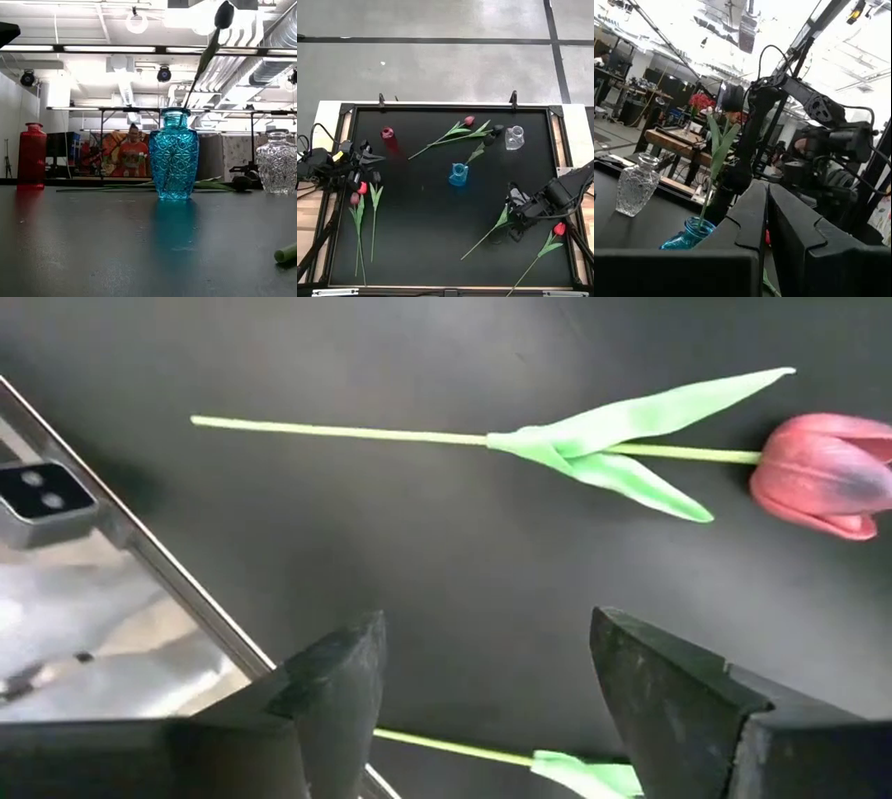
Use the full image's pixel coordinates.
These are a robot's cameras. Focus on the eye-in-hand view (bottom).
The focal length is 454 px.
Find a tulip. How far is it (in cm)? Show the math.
Pixel: (824, 473)
Edge pixels: (810, 527), (845, 416)
Size in the image = sqrt((845 - 810)^2 + (527 - 416)^2) = 116 px
Real size ≈ 4.3 cm
Depth = focal length * real size / size in the image = 454 * 4.3 / 116 = 16.8 cm
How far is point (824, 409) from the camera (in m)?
0.179
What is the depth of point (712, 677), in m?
0.070
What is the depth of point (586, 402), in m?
0.202
